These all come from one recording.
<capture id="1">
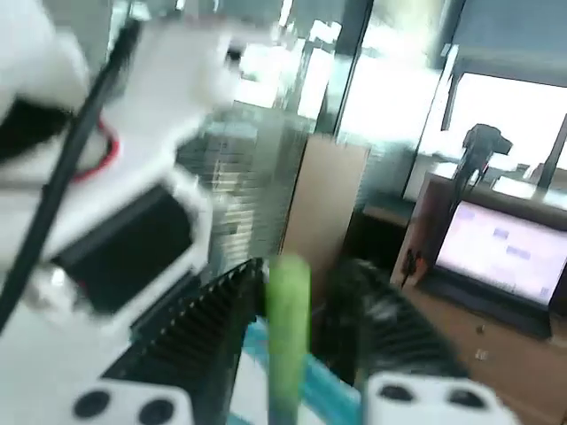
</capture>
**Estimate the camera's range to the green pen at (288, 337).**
122 mm.

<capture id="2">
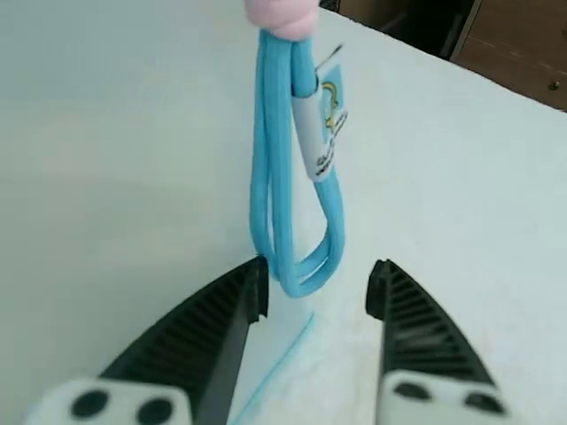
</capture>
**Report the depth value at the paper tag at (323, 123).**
132 mm.

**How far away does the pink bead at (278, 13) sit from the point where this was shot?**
103 mm.

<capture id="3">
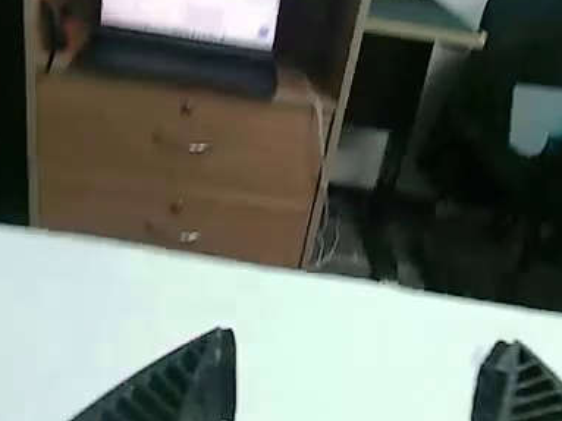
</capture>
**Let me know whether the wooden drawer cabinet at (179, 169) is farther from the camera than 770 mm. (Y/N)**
Y.

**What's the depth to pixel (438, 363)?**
351 mm.

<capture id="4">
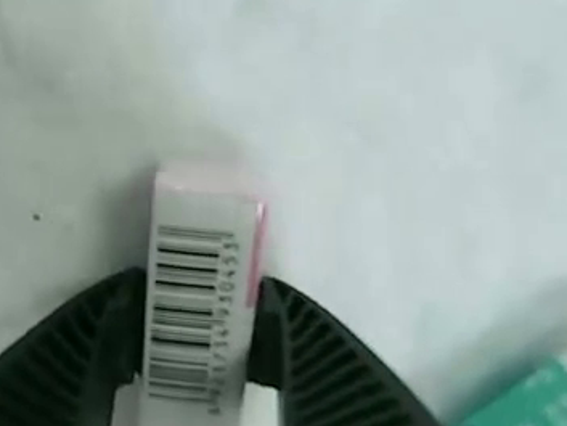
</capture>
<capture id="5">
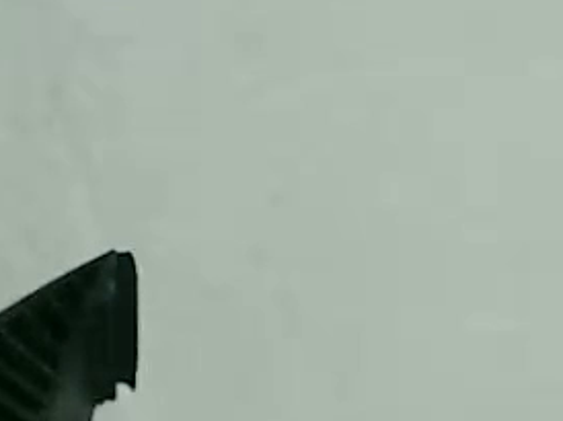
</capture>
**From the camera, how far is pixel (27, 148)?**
322 mm.

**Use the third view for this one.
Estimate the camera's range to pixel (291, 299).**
384 mm.

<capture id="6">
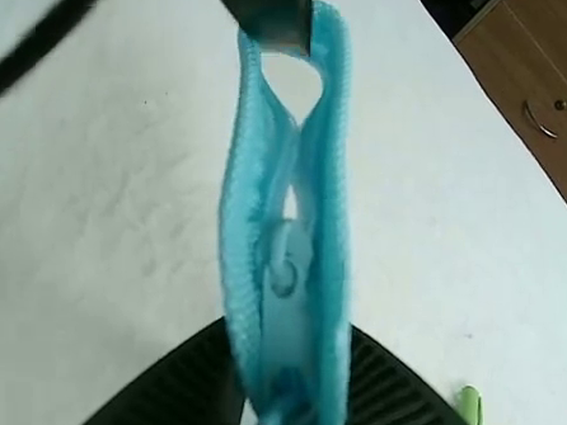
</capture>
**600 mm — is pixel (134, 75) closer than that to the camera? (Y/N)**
Y.

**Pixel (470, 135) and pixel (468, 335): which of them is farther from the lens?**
Pixel (470, 135).

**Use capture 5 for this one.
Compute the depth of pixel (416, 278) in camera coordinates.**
347 mm.

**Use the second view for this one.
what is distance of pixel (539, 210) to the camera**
280 mm.

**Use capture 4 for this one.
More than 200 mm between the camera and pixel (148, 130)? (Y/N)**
N.

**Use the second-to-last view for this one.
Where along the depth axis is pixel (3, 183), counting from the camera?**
319 mm.

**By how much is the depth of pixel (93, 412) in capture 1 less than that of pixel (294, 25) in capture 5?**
275 mm.

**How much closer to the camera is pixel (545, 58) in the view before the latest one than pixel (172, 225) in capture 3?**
917 mm.

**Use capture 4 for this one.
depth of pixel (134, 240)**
134 mm.

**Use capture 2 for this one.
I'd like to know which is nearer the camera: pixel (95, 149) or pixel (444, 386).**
Pixel (444, 386).

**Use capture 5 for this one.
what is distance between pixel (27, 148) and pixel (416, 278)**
146 mm.

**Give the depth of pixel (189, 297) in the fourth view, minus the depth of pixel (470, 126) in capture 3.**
-1666 mm.

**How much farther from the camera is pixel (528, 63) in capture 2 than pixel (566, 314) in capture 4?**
808 mm.

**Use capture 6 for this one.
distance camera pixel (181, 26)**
380 mm.

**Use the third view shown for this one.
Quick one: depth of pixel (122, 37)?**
1323 mm.

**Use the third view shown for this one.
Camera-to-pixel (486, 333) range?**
382 mm.

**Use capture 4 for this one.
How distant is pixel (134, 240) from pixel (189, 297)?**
20 mm.

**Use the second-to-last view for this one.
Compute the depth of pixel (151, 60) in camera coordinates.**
336 mm.

